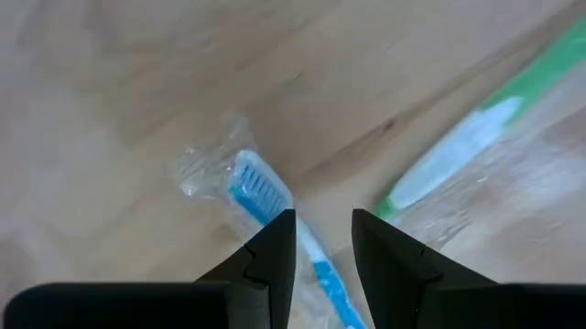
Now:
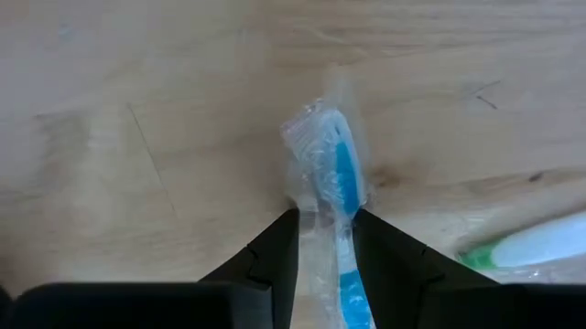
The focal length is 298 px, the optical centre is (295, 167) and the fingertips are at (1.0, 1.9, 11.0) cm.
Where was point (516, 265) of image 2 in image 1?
[411, 202]
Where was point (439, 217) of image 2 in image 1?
[338, 188]
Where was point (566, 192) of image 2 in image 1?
[422, 126]
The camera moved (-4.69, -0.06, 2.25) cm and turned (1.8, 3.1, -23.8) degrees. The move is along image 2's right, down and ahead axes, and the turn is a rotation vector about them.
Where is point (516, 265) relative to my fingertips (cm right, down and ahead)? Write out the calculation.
In image 1: (411, 202)
Lens distortion: small
Corrected for the turn = (411, 202) rotated by (-1.8, -3.1, 23.8) degrees = (368, 251)
Parallax in x = 368 - 516 = -148 px
Pixels from centre = 368 - 295 = 73 px
Depth = (focal length * move right - pixels from centre * move ahead) / parallax = (298 * (-4.69) - 73 * 2.25) / (-148) = (-1397.62 - 164.25) / (-148) = -1561.87 / (-148) = 10.6 cm
Right of the camera = (x - centre x) * depth / focal length = (516 - 295) * 10.6 / 298 = 7.9 cm
Down from the camera = (y - centre y) * depth / focal length = (265 - 167) * 10.6 / 298 = 3.5 cm
Offset = (right, down, depth) - fingertips = (7.9, 3.5, 10.6) - (1.0, 1.9, 11.0) = (6.9, 1.6, -0.4) cm
Between the fingers? no
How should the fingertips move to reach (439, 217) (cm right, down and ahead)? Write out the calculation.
In image 1: (338, 188)
Lens distortion: small
Corrected for the turn = (338, 188) rotated by (-1.8, -3.1, 23.8) degrees = (308, 209)
Parallax in x = 308 - 439 = -131 px
Pixels from centre = 308 - 295 = 13 px
Depth = (focal length * move right - pixels from centre * move ahead) / parallax = (298 * (-4.69) - 13 * 2.25) / (-131) = (-1397.62 - 29.25) / (-131) = -1426.87 / (-131) = 10.9 cm
Right of the camera = (x - centre x) * depth / focal length = (439 - 295) * 10.9 / 298 = 5.3 cm
Down from the camera = (y - centre y) * depth / focal length = (217 - 167) * 10.9 / 298 = 1.8 cm
Offset = (right, down, depth) - fingertips = (5.3, 1.8, 10.9) - (1.0, 1.9, 11.0) = (4.3, -0.1, -0.1) cm
Between the fingers? maybe
